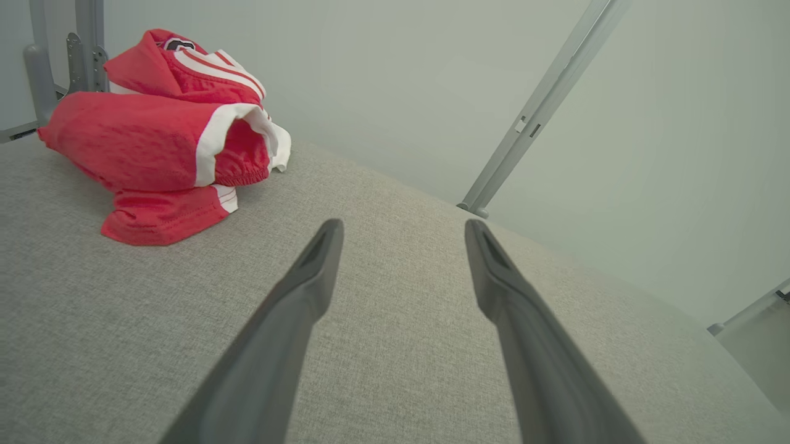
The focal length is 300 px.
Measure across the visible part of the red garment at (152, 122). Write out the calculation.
Actual size ≈ 13.9 cm
Endpoints: (107, 63), (225, 216)
Size in the image = √((225 − 107)² + (216 − 63)²) = 193 px
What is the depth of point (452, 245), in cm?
36.4
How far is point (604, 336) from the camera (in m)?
0.358
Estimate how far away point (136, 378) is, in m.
0.153
